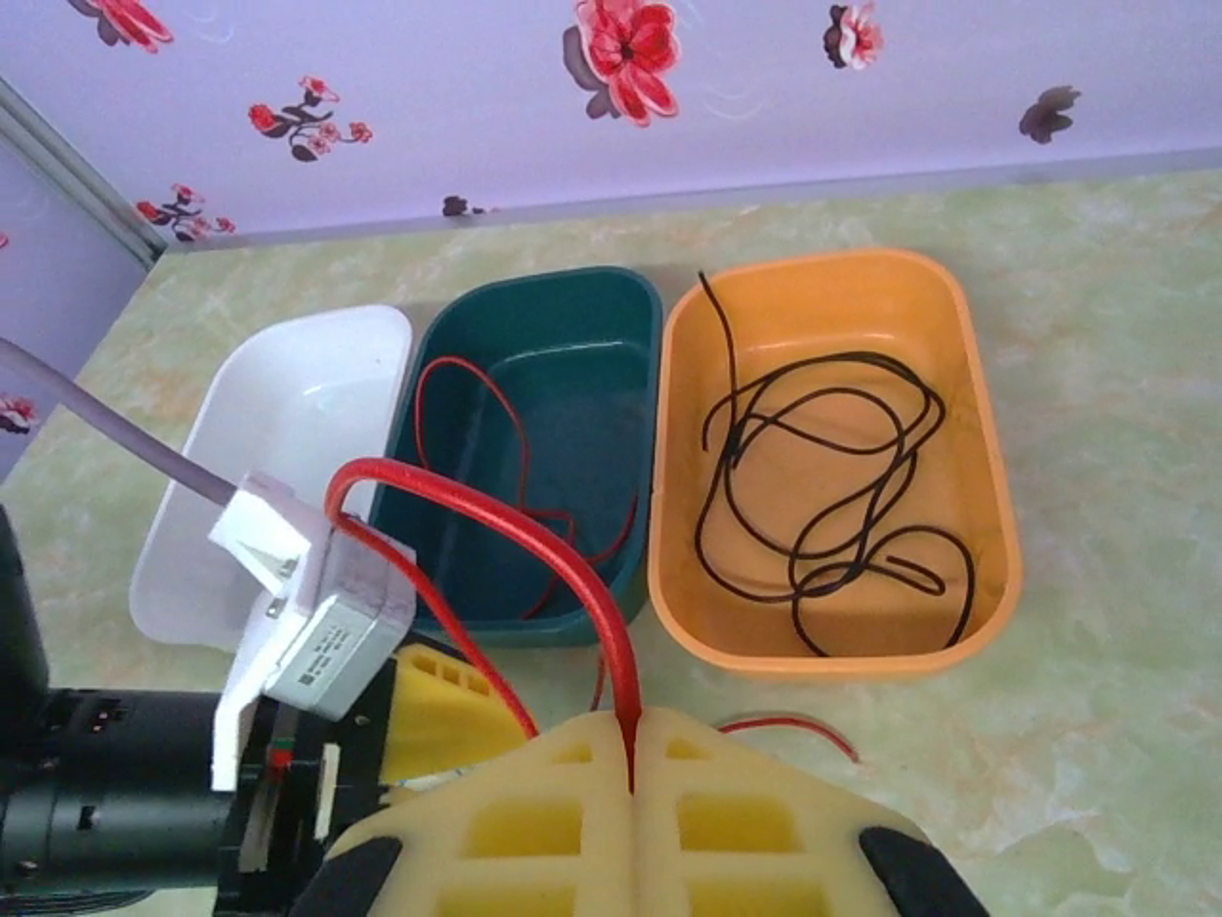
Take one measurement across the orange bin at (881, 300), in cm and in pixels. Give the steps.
Actual size ≈ 16.3 cm
Edge pixels: (655, 464), (1001, 464)
Size in the image = 1001 - 655 = 346 px
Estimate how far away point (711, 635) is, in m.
0.392
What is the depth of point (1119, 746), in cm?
32.3
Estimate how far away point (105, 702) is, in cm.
22.0
